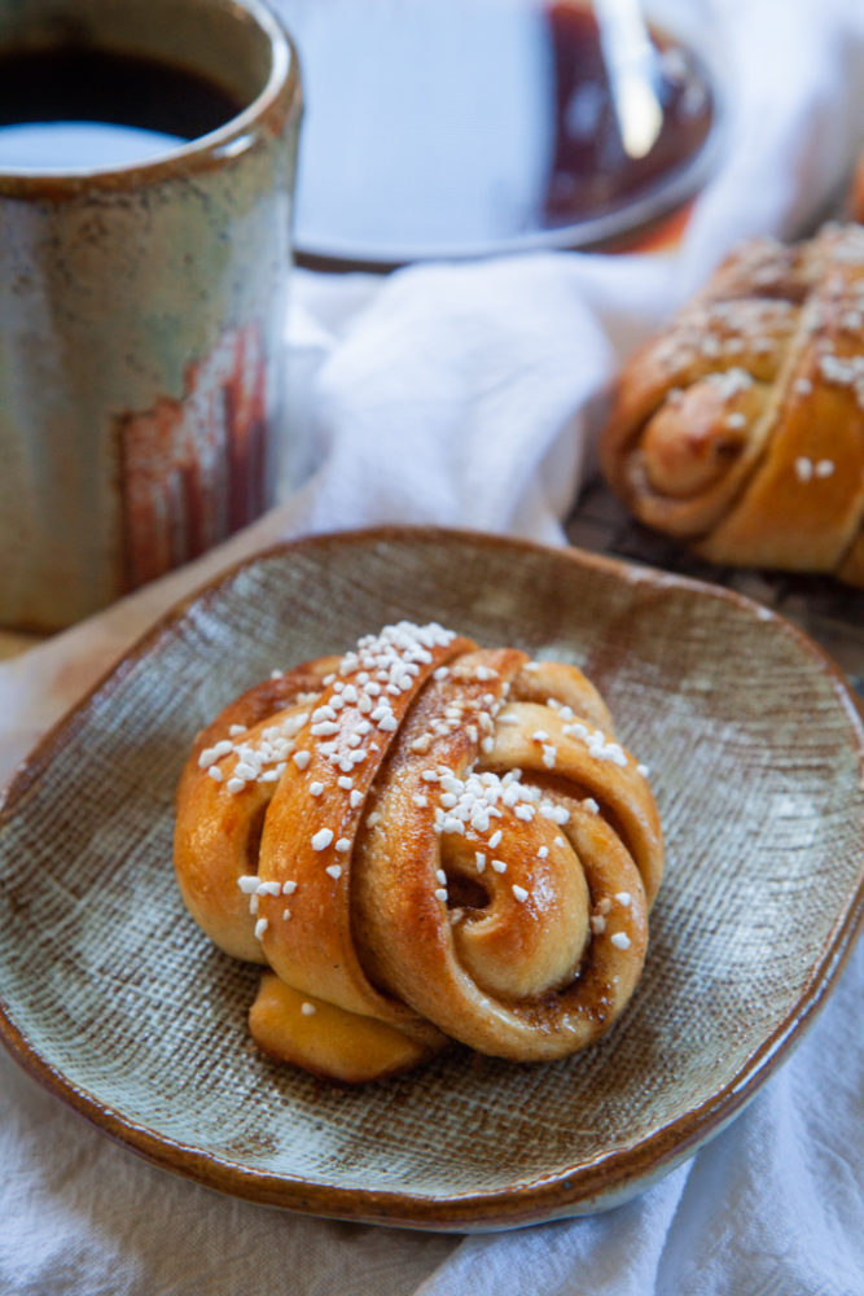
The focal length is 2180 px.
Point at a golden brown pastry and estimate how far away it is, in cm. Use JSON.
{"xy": [420, 856], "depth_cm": 39.8}
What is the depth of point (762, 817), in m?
0.460
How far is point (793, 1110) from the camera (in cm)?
42.6
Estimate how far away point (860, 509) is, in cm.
51.3
